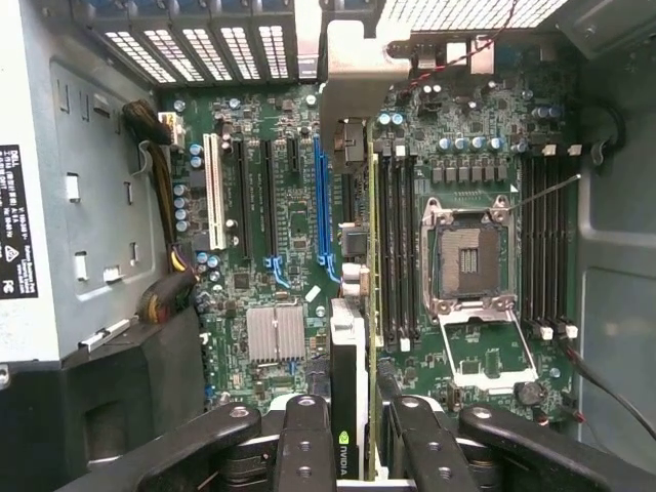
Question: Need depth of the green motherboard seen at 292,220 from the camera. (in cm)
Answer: The green motherboard seen at 292,220 sits about 31.9 centimeters away.

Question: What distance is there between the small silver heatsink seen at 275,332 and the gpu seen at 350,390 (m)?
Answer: They're about 0.209 meters apart.

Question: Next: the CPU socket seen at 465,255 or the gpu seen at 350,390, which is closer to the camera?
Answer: I'd say the gpu.

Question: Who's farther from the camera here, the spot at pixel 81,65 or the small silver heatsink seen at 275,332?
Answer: The small silver heatsink seen at 275,332, it's more distant.

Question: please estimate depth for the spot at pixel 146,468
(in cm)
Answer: The spot at pixel 146,468 sits about 7.7 centimeters away.

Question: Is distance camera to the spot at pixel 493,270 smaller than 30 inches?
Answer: Yes.

